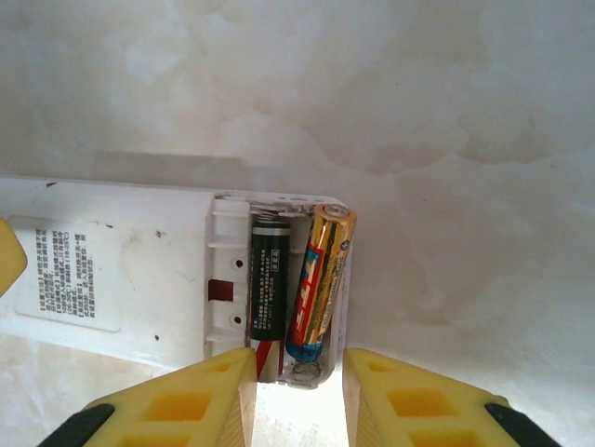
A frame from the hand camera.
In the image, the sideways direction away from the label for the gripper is right.
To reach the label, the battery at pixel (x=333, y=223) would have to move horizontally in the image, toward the left.
